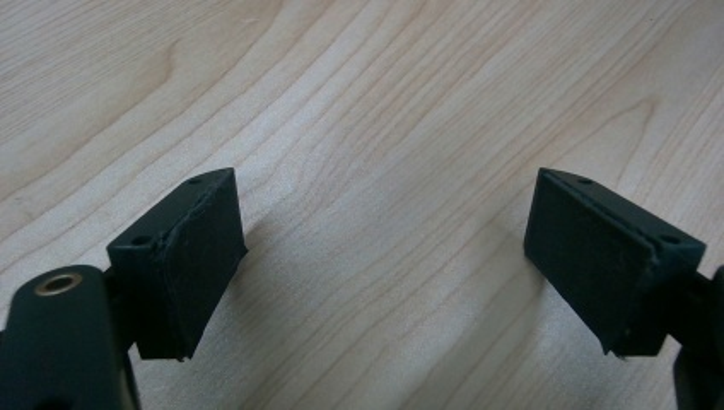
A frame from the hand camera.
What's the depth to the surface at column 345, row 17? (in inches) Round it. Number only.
5

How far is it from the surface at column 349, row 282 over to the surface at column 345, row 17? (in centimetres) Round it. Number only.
10

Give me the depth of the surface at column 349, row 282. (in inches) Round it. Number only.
4

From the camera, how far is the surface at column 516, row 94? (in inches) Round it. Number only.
5

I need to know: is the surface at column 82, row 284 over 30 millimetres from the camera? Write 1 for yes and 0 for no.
1

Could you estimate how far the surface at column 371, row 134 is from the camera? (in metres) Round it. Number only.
0.12

